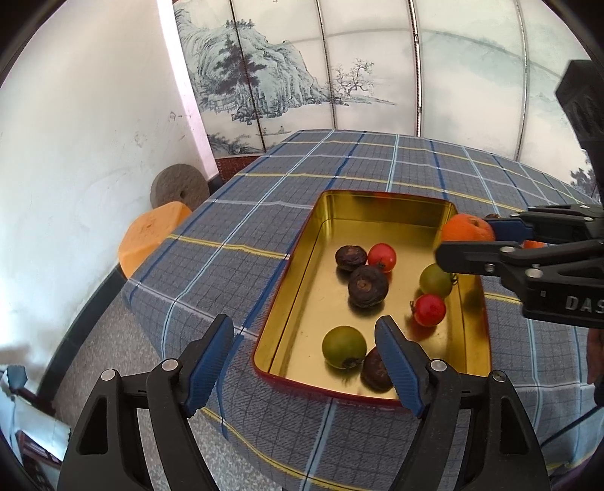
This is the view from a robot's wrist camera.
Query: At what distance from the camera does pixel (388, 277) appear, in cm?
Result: 24.2 cm
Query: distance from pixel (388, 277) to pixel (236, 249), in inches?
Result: 7.8 in
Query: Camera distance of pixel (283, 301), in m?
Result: 0.202 m
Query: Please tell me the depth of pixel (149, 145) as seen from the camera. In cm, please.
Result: 116.6 cm
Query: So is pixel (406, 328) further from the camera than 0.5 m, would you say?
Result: no
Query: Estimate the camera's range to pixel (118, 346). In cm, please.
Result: 88.8 cm
